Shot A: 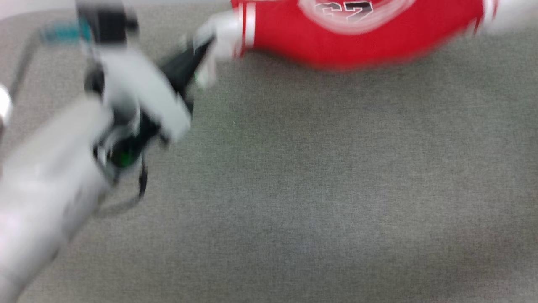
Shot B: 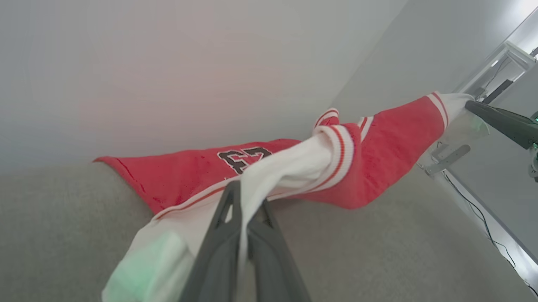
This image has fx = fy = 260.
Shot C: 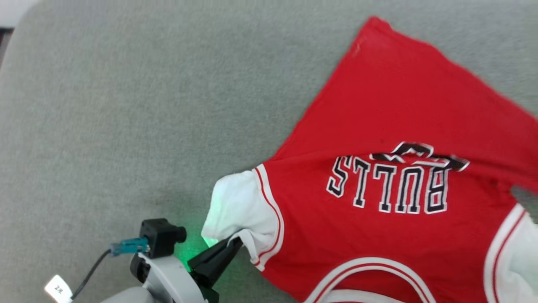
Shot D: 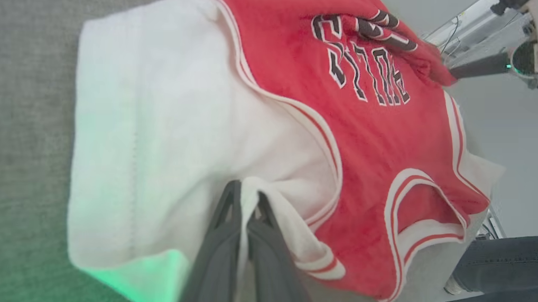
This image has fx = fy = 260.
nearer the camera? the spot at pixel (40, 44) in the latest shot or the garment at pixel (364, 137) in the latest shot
the spot at pixel (40, 44) in the latest shot
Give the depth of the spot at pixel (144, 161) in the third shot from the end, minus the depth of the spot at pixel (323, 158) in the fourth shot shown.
14.8 cm
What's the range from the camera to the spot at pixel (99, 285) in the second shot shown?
18.6 cm
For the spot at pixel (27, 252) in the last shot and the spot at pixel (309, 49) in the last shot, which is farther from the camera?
the spot at pixel (309, 49) in the last shot
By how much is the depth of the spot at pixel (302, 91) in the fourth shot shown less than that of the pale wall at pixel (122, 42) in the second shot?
13.8 cm
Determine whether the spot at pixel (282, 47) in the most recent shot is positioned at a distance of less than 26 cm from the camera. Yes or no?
yes
